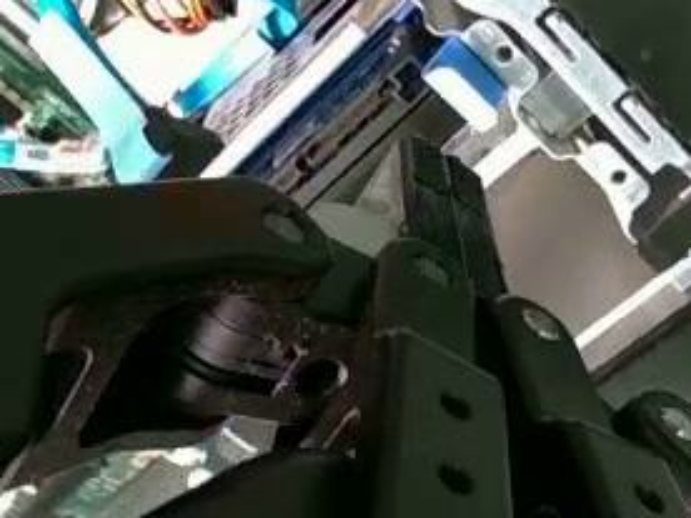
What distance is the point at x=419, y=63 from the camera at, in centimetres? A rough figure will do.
20 centimetres

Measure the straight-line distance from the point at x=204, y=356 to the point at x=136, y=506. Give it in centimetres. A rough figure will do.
34 centimetres

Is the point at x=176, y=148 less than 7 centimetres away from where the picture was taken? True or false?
false

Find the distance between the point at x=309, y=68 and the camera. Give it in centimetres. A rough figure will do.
21 centimetres

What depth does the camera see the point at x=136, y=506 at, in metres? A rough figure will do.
0.43 metres

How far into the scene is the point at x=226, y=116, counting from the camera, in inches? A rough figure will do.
10 inches

